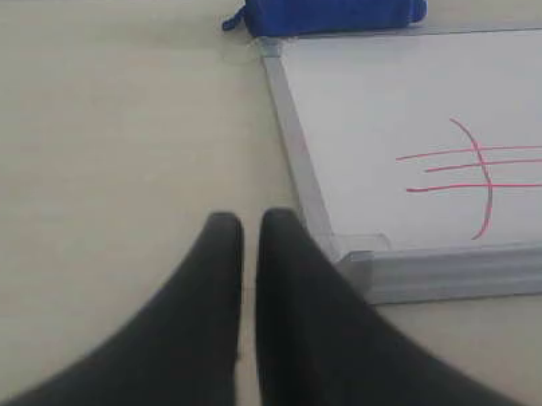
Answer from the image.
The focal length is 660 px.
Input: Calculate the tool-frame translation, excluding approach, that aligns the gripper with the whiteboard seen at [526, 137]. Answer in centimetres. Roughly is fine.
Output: right 19 cm; down 10 cm
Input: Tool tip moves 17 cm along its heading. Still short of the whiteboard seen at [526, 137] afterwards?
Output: yes
